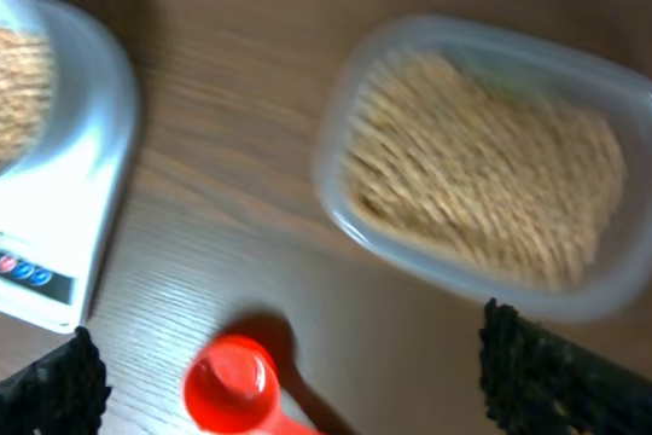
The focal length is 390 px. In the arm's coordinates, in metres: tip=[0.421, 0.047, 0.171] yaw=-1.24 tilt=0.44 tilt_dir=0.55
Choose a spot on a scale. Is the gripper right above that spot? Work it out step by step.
Scale: at (4, 239)
Spot straight below the gripper: (305, 264)
Offset right in the picture ≈ -0.216 m
Offset up in the picture ≈ 0.016 m
Picture right, in the arm's axes = (cos(yaw), sin(yaw)) = (cos(-1.24), sin(-1.24)) = (0.325, -0.946)
Picture up, in the arm's axes = (-sin(yaw), cos(yaw)) = (0.946, 0.325)
Move = offset right × picture right + offset up × picture up = -0.216 × (0.325, -0.946) + 0.016 × (0.946, 0.325) = (-0.055, 0.210) m
Target = tip + move = (0.421, 0.047) + (-0.055, 0.210) = (0.366, 0.257) m
Length of the move = √((-0.055)² + 0.210²) = 0.217 m
Lined up (within 0.02 m)? 0.217 ≥ 0.02, so no
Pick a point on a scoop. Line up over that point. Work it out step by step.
Scoop: at (231, 388)
Spot straight below the gripper: (305, 264)
Offset right in the picture ≈ -0.052 m
Offset up in the picture ≈ -0.089 m
Picture right, in the arm's axes = (cos(yaw), sin(yaw)) = (cos(-1.24), sin(-1.24)) = (0.325, -0.946)
Picture up, in the arm's axes = (-sin(yaw), cos(yaw)) = (0.946, 0.325)
Move = offset right × picture right + offset up × picture up = -0.052 × (0.325, -0.946) + (-0.089) × (0.946, 0.325) = (-0.101, 0.020) m
Target = tip + move = (0.421, 0.047) + (-0.101, 0.020) = (0.320, 0.067) m
Length of the move = √((-0.101)² + 0.020²) = 0.103 m
Already lined up (within 0.02 m)? 0.103 ≥ 0.02, so no
